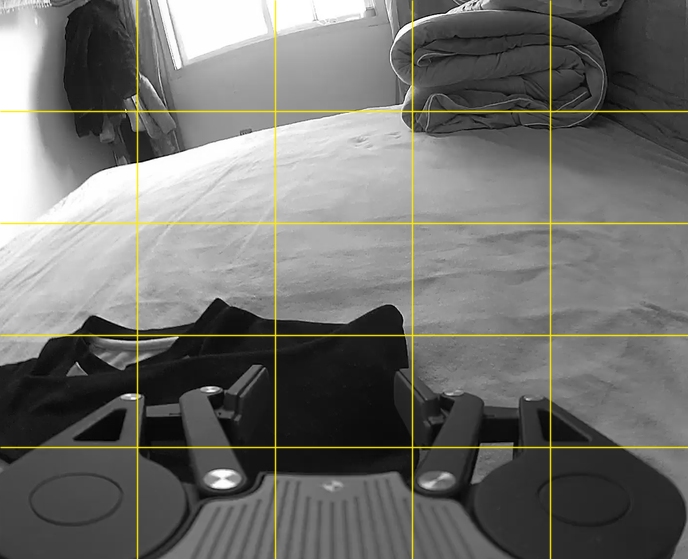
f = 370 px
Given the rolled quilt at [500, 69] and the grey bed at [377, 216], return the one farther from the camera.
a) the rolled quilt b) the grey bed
a) the rolled quilt
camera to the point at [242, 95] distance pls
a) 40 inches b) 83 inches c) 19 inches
b) 83 inches
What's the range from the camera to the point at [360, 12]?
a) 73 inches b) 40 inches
a) 73 inches
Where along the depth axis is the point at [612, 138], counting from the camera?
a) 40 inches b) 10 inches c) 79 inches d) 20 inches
d) 20 inches
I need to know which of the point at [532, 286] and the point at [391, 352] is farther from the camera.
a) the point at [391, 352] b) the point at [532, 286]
b) the point at [532, 286]
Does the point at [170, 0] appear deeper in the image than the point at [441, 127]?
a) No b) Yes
b) Yes
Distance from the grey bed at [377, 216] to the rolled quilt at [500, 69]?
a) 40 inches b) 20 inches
b) 20 inches
